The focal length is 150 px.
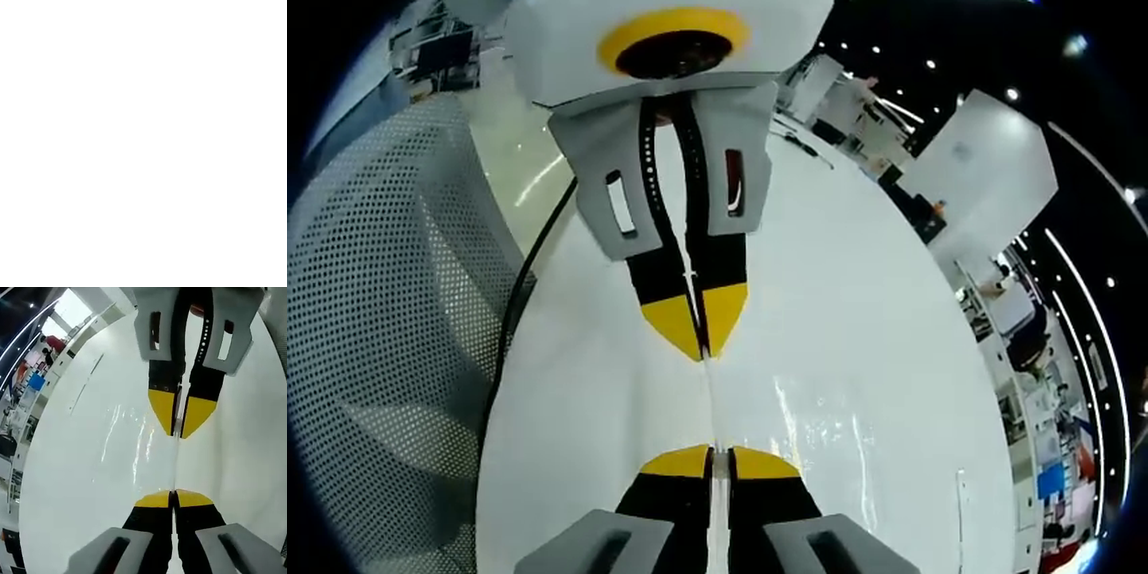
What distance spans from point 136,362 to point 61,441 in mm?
343

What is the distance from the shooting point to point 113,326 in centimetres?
80.1

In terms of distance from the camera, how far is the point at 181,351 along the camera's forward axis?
0.323 feet

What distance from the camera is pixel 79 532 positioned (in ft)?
0.83

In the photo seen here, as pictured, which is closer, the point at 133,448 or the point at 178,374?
the point at 178,374

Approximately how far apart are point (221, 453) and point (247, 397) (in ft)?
0.29

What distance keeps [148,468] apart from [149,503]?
129 millimetres

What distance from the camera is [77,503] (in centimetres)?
29.0

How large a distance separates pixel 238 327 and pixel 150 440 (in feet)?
0.65

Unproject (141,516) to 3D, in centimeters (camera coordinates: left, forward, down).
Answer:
(0.3, 7.5, 4.8)

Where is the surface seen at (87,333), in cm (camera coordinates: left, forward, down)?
(127.5, 253.6, -197.2)

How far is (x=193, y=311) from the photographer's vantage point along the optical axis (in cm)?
9.5

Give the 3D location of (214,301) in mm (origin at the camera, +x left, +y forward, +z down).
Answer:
(-38, 57, -77)

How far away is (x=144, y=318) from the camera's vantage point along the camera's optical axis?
0.08 m

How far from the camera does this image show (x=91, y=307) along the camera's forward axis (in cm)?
313.7

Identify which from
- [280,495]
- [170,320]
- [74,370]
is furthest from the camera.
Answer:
[74,370]

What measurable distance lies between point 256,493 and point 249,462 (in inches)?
1.50

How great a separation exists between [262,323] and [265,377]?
171 millimetres

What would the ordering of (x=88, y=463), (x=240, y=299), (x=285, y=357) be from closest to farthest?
(x=240, y=299) → (x=285, y=357) → (x=88, y=463)

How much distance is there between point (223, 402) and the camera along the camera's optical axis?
0.615 feet

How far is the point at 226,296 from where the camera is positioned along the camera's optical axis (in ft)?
0.17

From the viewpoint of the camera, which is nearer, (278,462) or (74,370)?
(278,462)
